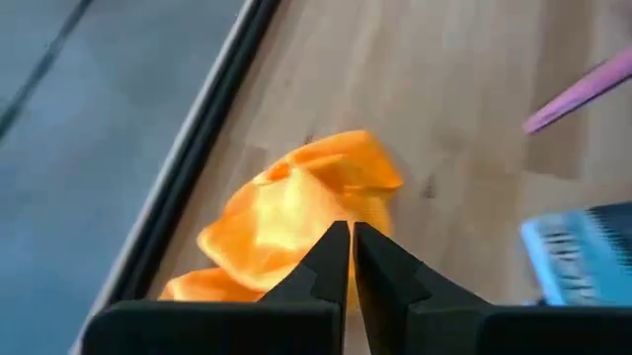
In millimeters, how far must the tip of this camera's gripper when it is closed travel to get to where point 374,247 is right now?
26

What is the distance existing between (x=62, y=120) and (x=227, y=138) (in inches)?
61.23

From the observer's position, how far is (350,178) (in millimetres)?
253

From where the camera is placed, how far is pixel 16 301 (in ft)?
3.760

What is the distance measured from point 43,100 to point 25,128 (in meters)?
0.158

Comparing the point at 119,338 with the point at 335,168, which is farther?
the point at 335,168

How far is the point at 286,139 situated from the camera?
31.7 cm

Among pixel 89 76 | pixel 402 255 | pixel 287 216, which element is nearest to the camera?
pixel 402 255

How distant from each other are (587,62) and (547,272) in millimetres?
218

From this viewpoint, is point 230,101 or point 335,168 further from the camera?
point 230,101

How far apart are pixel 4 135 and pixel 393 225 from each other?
75.39 inches

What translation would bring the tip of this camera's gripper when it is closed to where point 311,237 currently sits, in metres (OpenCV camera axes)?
(-0.015, 0.020, 0.108)

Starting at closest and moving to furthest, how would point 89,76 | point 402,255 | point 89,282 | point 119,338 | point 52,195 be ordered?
point 119,338 → point 402,255 → point 89,282 → point 52,195 → point 89,76

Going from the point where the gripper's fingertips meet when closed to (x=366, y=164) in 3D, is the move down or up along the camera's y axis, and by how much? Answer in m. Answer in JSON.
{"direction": "up", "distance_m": 0.032}

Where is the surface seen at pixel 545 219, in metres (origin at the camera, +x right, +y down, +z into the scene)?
(0.173, 0.030, 0.242)

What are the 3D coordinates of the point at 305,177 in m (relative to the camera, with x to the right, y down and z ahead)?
(-0.009, -0.001, 0.230)

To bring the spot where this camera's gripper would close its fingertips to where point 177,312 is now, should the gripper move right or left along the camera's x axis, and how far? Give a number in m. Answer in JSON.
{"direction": "left", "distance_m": 0.025}

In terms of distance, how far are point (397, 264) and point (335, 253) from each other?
1.5cm

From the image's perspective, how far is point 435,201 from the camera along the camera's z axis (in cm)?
27.6

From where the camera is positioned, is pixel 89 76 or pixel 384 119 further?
pixel 89 76

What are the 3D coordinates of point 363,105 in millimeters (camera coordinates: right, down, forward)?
(46, -75, 320)

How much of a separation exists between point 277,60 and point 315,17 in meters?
0.072

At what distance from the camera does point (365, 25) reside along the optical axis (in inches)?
14.07

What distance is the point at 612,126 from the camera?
0.920 ft

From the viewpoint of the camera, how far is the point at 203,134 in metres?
0.312

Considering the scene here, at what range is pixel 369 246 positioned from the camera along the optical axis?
85 mm

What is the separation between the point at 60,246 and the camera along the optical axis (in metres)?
1.205
